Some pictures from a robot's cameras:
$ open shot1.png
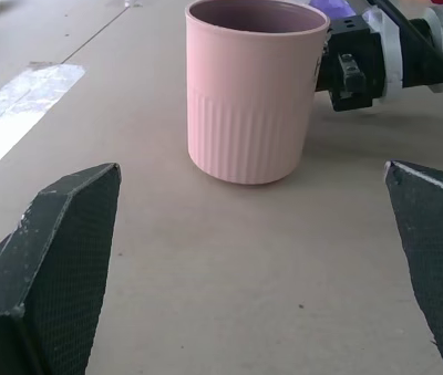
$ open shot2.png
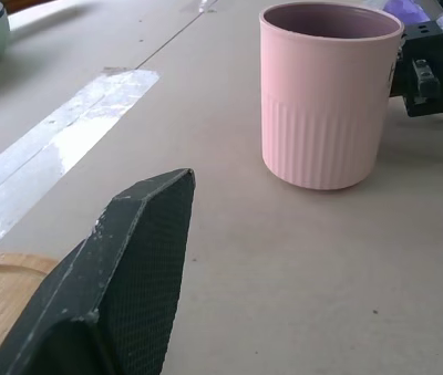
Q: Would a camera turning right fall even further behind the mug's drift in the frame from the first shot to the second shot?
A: no
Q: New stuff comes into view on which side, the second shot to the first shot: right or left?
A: right
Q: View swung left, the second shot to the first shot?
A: no
